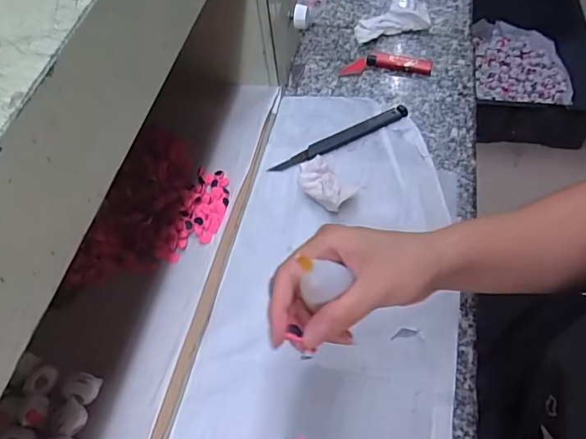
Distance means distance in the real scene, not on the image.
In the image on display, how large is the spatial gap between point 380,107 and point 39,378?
42.3 centimetres

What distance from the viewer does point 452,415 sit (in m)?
0.371

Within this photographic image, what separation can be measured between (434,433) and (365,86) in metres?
0.380

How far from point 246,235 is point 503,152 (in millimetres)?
1450

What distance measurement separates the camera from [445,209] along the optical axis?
0.470m

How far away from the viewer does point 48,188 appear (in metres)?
0.189

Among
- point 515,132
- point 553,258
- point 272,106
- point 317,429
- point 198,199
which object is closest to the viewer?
point 553,258

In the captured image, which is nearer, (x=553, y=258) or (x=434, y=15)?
(x=553, y=258)

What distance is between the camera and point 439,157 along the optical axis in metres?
0.507

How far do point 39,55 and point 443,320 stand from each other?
0.353 metres

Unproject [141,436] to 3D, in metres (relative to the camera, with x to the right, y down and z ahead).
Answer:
(-0.112, 0.161, 0.365)

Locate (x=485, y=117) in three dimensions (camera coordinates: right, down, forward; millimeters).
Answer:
(621, -331, 1515)

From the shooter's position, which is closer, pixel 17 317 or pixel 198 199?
pixel 17 317

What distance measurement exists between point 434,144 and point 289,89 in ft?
0.597

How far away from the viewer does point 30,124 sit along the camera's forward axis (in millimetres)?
174

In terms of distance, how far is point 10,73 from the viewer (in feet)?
0.576

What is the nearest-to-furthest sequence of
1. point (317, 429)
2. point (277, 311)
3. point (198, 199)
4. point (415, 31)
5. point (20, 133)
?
point (20, 133) < point (277, 311) < point (317, 429) < point (198, 199) < point (415, 31)

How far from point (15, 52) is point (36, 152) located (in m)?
0.040

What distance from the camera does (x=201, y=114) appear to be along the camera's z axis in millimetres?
527

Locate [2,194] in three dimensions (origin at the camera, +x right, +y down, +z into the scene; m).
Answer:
(-0.100, -0.009, 0.165)

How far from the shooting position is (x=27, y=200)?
7.06 inches

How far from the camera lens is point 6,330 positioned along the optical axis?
181 millimetres
